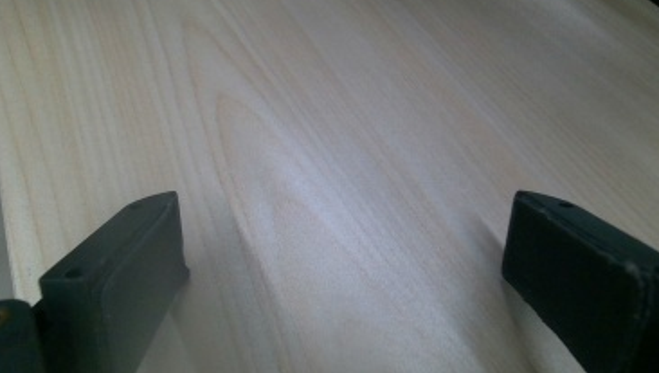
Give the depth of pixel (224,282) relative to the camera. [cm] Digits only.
9.9
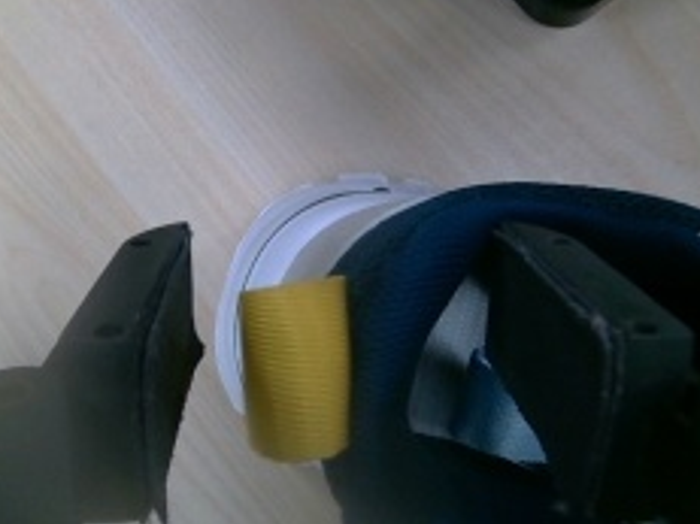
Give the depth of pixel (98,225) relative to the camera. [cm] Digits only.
18.8
